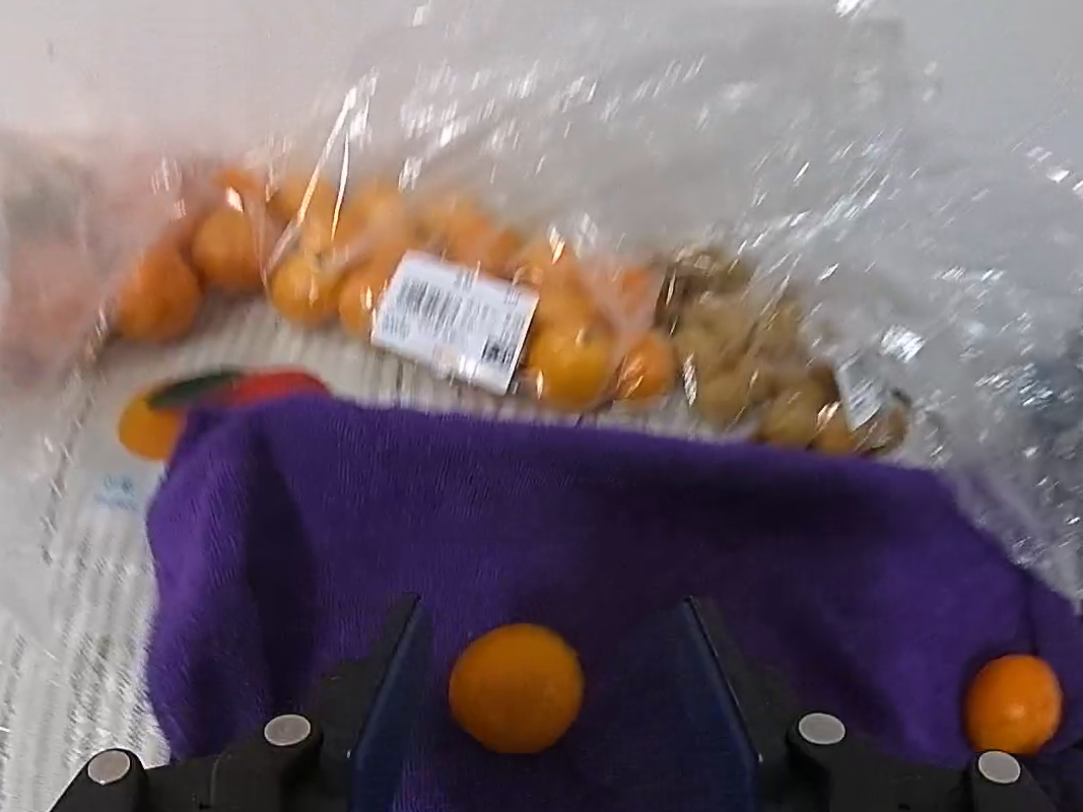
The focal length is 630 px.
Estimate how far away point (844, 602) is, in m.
0.214
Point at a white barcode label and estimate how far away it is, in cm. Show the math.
Position in the image: (455, 321)
Edges: (435, 374), (470, 268)
Apparent size = sqrt((470 - 435)^2 + (374 - 268)^2) = 112 px
Actual size ≈ 4.3 cm
Depth = focal length * actual size / apparent size = 630 * 4.3 / 112 = 24.2 cm
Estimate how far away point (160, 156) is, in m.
0.210
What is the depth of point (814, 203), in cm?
24.0
